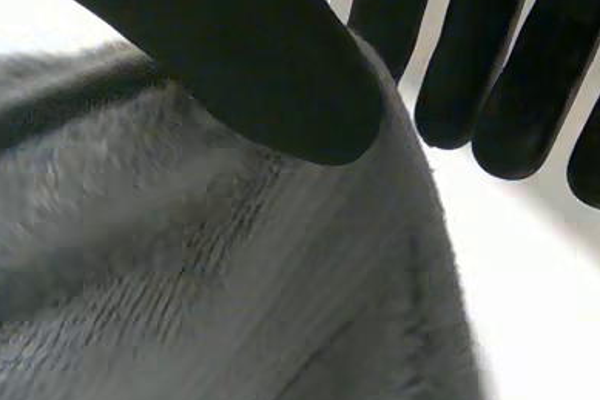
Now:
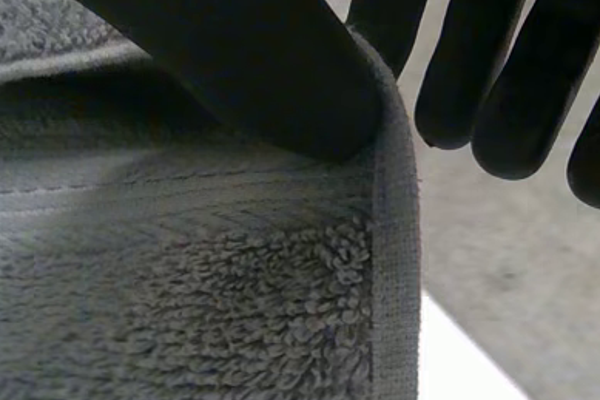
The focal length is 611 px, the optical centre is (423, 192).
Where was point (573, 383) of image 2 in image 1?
out of view
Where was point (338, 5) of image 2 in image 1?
out of view
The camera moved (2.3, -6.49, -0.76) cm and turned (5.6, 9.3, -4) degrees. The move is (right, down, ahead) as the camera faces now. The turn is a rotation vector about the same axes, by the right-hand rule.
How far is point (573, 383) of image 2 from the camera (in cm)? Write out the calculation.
In image 1: out of view, so can't triangulate
Depth: about 61.8 cm
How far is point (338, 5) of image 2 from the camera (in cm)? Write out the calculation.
In image 1: out of view, so can't triangulate
Depth: about 70.7 cm
